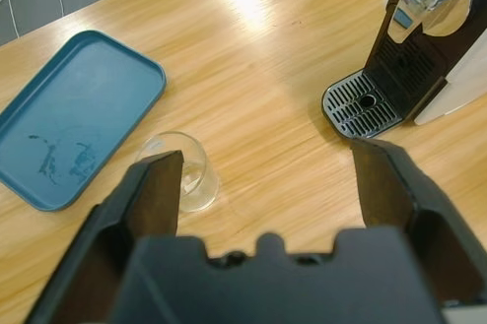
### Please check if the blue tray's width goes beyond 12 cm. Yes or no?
yes

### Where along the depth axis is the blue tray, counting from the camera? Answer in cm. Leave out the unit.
38.9

